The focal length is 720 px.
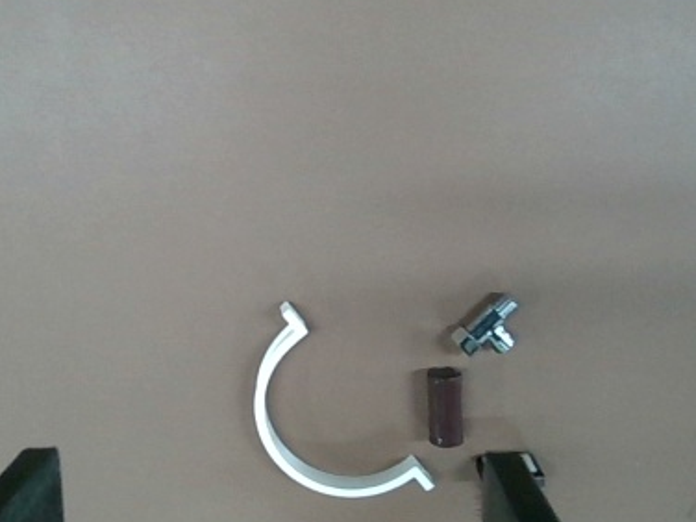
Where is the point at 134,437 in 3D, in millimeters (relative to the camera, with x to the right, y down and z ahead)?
(-183, 151, 614)

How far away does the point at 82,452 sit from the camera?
2.012 feet

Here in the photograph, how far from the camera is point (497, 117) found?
589 mm

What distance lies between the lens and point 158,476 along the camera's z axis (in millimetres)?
622

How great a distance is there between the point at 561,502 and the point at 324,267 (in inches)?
11.80

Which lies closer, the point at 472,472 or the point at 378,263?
the point at 378,263

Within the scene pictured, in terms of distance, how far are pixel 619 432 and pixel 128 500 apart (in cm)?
43.2

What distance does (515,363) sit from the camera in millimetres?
628

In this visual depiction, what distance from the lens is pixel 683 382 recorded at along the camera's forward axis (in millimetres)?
643

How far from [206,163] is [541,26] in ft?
0.964

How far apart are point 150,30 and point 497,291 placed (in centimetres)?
35.6

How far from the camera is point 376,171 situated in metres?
0.589

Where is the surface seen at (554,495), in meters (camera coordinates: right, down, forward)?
(0.182, 0.206, 0.653)

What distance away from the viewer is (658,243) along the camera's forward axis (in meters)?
0.619

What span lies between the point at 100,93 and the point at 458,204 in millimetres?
305

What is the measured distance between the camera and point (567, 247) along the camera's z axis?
0.613 metres

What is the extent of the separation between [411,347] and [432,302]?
4.2cm

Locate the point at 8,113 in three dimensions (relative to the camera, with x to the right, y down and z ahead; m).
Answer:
(-0.273, -0.118, 0.558)

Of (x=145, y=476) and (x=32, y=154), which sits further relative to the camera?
(x=145, y=476)

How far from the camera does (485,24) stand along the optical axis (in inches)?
22.61
